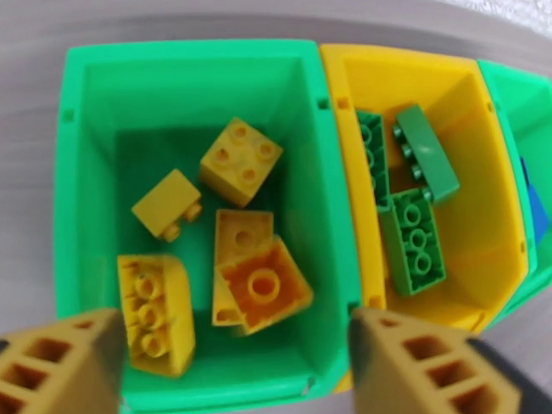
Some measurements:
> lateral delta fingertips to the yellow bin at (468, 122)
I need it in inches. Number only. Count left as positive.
-6.0
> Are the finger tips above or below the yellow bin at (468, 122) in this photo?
below
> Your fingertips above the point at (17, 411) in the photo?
yes
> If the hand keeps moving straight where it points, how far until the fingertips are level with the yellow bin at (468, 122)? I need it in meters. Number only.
0.117
